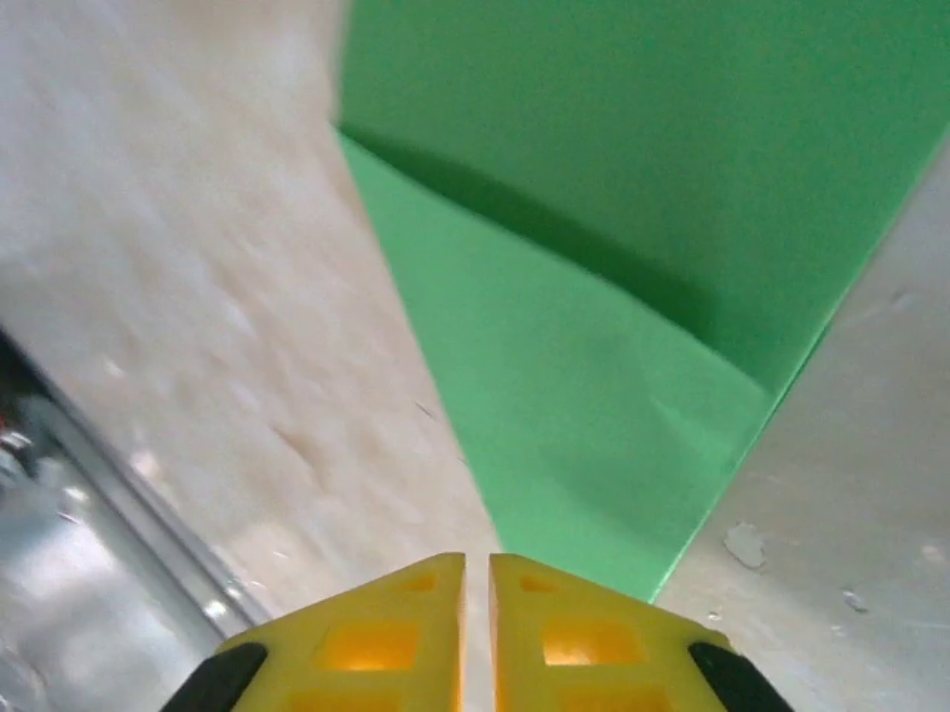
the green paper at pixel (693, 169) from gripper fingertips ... 7.1 cm
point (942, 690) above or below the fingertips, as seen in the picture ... below
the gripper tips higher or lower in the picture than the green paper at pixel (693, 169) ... lower
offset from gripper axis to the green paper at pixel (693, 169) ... 3.1 cm to the right, 6.1 cm up
